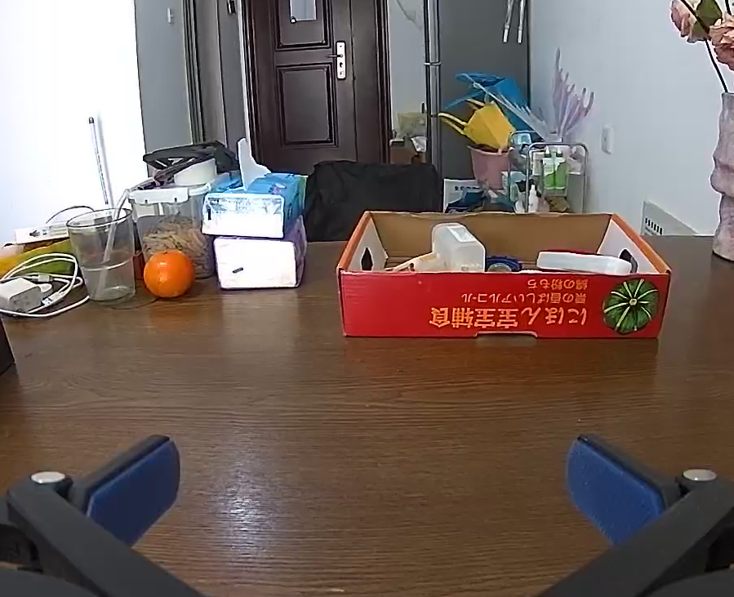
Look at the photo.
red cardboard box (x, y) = (x=500, y=301)
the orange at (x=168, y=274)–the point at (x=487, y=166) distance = 2.43m
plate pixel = no plate visible
